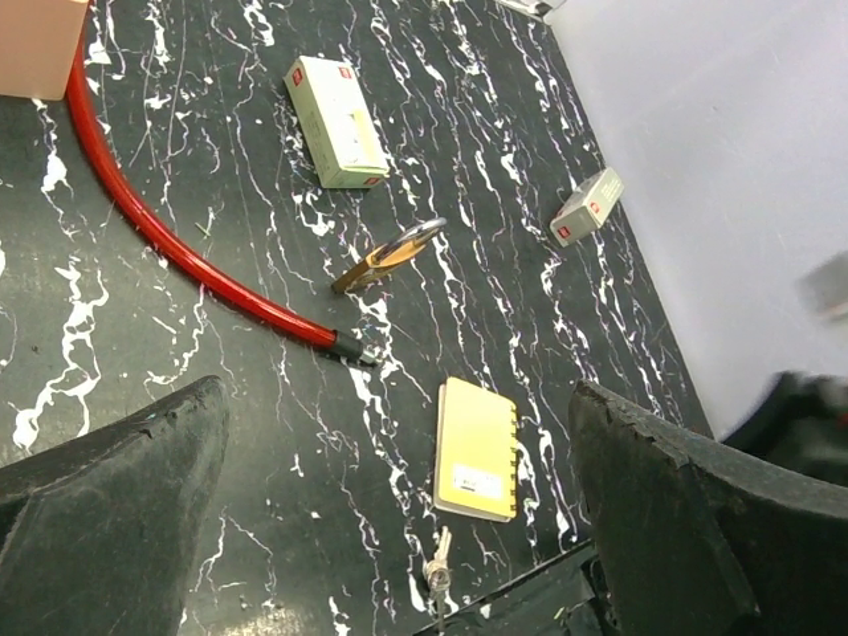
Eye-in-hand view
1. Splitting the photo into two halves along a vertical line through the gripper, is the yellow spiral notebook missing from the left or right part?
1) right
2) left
2
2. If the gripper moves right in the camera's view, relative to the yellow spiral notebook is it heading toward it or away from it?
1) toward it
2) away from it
1
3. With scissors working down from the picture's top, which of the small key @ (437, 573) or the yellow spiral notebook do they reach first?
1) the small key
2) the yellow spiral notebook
2
